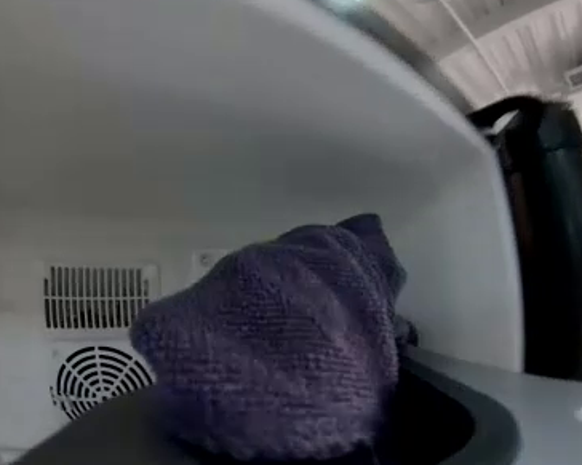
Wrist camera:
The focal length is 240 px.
Comparing how far the surface at x=207, y=251 and the surface at x=403, y=141 are from the camera, the farther is the surface at x=207, y=251.
As far as I can tell, the surface at x=315, y=259 is 0.078 m from the camera.
A string stretched from the surface at x=462, y=138 to the surface at x=315, y=259 would measure 0.067 m.
The distance between the camera and the surface at x=462, y=138 comes out to 0.067 m.
The surface at x=442, y=157 lies at roughly 0.077 m from the camera.
The surface at x=355, y=382 and the surface at x=406, y=211 differ in depth, and the closer of them is the surface at x=355, y=382.
